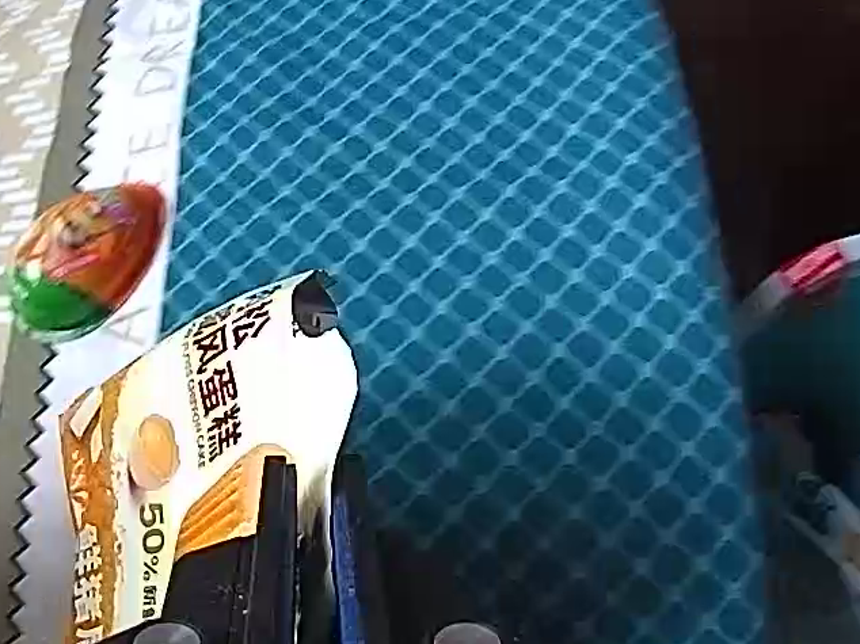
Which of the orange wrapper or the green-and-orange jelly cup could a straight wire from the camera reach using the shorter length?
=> the orange wrapper
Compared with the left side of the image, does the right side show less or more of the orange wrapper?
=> less
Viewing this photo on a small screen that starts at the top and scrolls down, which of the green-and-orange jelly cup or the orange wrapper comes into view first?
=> the green-and-orange jelly cup
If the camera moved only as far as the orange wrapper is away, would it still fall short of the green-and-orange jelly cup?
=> yes
